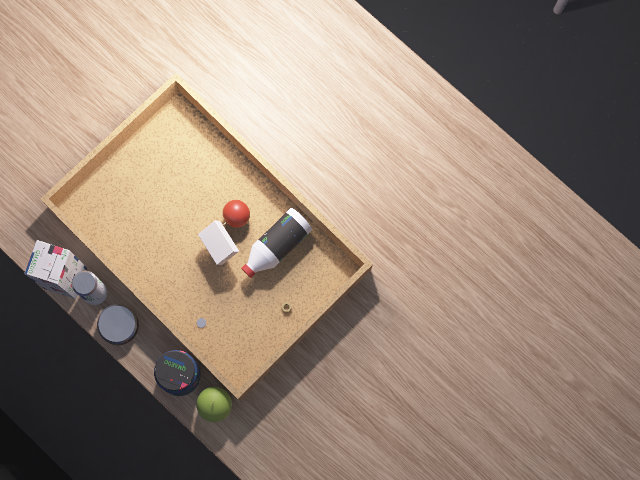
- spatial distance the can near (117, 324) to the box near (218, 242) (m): 0.28
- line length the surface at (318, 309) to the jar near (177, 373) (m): 0.34
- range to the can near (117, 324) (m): 2.52
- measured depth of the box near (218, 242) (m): 2.52
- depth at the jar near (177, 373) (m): 2.43
